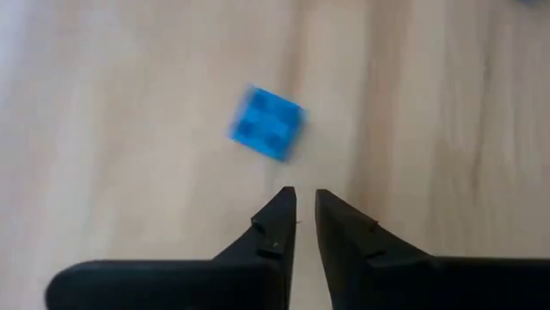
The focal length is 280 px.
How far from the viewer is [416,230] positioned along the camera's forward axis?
6.13 inches

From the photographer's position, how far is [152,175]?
0.172 meters

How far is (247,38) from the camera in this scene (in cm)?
17.6

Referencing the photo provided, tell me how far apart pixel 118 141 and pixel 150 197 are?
0.041 metres

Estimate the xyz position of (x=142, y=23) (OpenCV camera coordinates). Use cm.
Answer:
(-8.6, -8.5, 18.3)

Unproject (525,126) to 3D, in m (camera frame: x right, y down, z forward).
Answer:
(0.141, -0.016, 0.156)

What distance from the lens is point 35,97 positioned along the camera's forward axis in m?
0.185

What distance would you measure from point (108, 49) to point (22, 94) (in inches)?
2.55

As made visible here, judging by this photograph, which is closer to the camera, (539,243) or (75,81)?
(539,243)

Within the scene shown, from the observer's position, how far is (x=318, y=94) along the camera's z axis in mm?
168

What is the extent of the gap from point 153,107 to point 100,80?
0.041 metres

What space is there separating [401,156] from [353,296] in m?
0.115

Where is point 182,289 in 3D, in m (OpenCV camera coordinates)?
(-0.012, 0.017, 0.036)

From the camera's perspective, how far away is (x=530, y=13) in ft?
0.532

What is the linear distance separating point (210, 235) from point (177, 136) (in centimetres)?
6.3

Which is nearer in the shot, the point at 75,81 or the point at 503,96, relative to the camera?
the point at 503,96

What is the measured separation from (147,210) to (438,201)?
6.66 inches

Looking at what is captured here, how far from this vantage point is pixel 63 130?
0.592 feet

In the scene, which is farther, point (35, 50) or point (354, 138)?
point (35, 50)

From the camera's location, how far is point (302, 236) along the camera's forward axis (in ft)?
0.528

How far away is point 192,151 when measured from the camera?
0.563 feet
